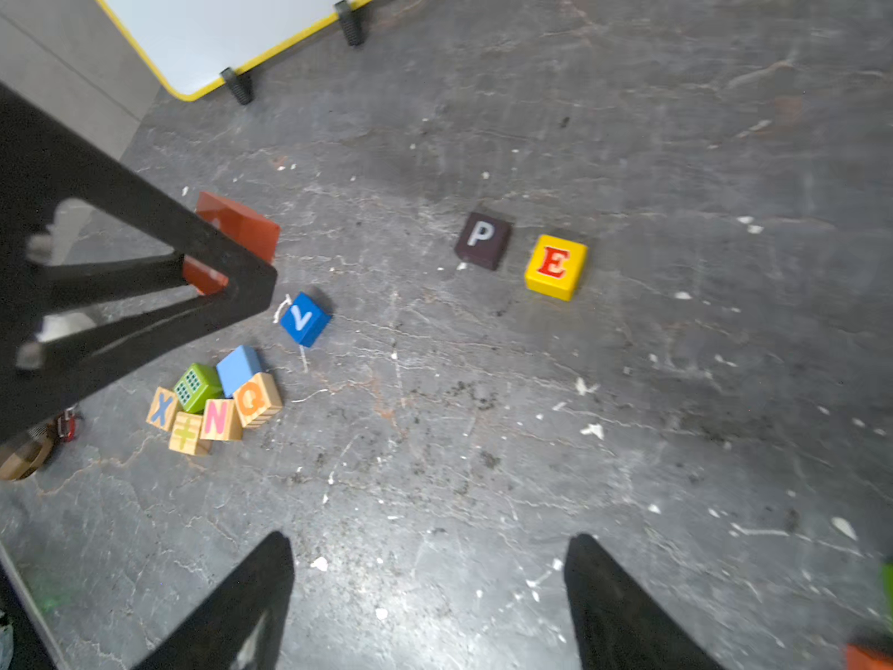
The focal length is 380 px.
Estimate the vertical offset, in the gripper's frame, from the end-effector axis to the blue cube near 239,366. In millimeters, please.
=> Down 68 mm.
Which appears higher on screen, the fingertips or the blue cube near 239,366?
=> The blue cube near 239,366.
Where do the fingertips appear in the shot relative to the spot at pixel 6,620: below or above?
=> Above.
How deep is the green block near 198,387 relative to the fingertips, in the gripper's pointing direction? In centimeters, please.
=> 19.1 cm.
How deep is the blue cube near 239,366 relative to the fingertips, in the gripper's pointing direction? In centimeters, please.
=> 19.6 cm.
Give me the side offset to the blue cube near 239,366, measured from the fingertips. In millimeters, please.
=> Left 158 mm.
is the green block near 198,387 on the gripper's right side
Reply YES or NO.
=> NO.
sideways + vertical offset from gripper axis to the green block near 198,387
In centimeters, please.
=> Left 19.3 cm; down 8.4 cm.
